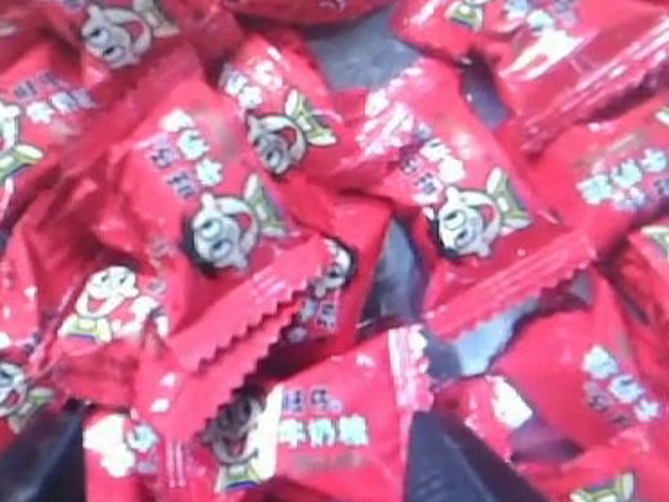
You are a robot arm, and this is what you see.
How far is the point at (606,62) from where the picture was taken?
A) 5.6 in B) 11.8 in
A) 5.6 in
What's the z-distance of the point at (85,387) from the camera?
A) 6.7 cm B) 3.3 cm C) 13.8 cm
C) 13.8 cm
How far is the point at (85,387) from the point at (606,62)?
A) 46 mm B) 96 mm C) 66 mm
B) 96 mm
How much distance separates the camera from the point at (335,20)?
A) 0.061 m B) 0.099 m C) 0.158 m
C) 0.158 m
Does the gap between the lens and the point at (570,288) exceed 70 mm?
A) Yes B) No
A) Yes
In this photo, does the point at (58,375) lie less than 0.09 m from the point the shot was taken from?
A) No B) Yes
A) No
